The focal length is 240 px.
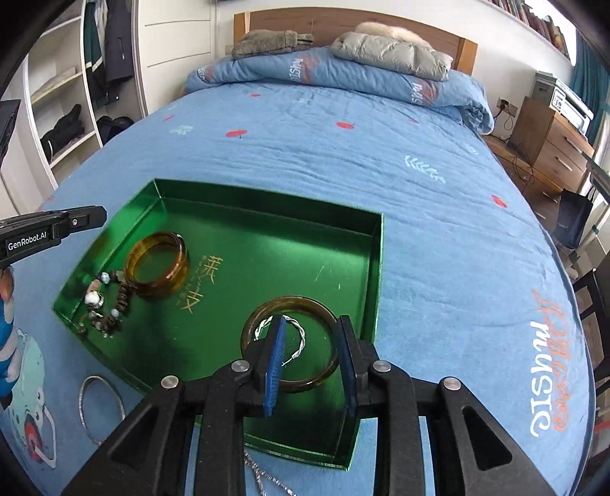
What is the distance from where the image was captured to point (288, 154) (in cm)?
36.8

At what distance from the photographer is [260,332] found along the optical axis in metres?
0.170

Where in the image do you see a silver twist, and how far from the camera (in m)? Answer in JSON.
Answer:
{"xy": [296, 338], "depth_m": 0.172}

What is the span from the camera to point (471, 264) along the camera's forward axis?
240mm

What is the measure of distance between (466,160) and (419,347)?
0.550m

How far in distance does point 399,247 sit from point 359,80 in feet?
3.054

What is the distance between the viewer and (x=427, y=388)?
0.061m

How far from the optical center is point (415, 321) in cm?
19.0

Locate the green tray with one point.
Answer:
(376, 244)

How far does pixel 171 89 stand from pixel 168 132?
1.063 m

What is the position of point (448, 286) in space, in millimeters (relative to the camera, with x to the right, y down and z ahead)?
(146, 28, 216)

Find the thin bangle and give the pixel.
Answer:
(101, 408)

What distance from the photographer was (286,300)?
0.183 m

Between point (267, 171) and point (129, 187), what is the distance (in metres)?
0.248

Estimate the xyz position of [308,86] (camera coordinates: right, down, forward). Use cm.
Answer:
(-1.0, -76.0, 82.3)

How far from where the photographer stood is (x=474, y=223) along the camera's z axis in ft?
0.971

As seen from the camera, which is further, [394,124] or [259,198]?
[394,124]

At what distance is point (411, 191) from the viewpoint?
0.331 meters

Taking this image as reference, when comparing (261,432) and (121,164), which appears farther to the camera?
(121,164)

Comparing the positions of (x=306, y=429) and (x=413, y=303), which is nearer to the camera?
(x=306, y=429)
